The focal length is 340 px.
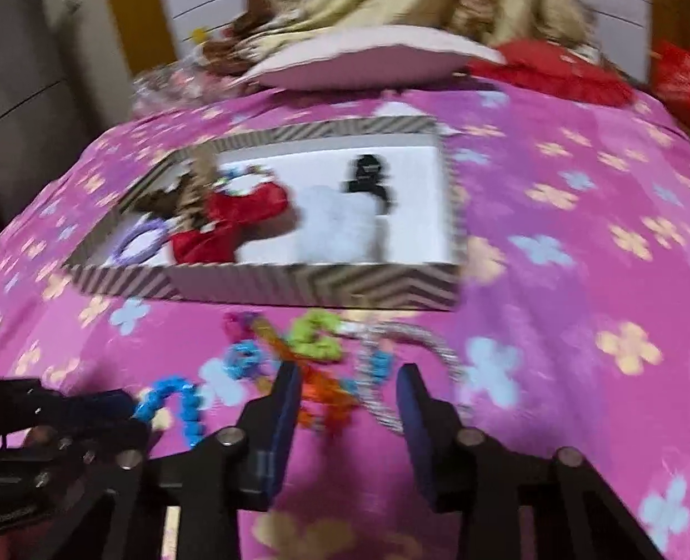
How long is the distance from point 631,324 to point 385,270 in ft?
0.52

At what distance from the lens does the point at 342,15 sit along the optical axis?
74.7 centimetres

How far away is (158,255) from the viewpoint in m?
0.27

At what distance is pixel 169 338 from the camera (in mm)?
203

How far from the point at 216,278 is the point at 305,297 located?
56 millimetres

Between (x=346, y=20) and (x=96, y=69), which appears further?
(x=96, y=69)

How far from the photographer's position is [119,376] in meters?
0.18

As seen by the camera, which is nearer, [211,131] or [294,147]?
[294,147]

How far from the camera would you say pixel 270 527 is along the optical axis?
0.379 feet

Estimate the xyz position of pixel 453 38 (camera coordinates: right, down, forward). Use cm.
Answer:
(16.4, -36.9, 40.3)

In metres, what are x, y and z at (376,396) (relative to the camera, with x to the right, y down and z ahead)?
(0.015, 0.054, 0.151)

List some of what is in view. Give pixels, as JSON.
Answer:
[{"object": "glittery silver bangle", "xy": [434, 344]}]

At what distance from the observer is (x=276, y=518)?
0.12 metres

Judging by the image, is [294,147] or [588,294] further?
[294,147]

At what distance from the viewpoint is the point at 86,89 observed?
1.19 m

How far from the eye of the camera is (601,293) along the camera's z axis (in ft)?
0.57

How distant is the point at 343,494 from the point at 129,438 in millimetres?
113

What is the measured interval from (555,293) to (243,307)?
0.20 metres
